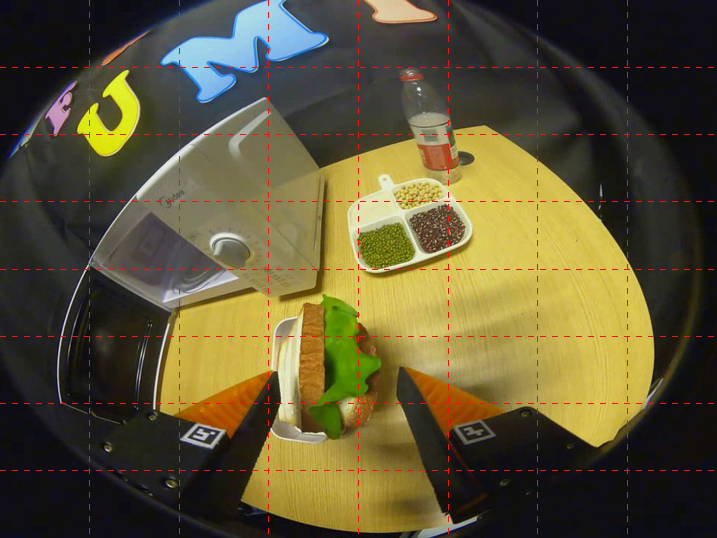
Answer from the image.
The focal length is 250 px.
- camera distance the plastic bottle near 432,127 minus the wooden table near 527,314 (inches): 2.1
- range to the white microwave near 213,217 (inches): 7.2
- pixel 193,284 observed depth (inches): 14.9
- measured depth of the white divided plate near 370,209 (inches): 13.9
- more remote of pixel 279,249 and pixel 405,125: pixel 405,125
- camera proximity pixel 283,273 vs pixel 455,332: pixel 455,332
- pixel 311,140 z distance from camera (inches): 18.0
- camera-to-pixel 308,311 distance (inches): 6.2
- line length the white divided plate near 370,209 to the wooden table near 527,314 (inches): 10.6
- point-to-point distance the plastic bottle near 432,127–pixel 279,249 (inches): 10.0
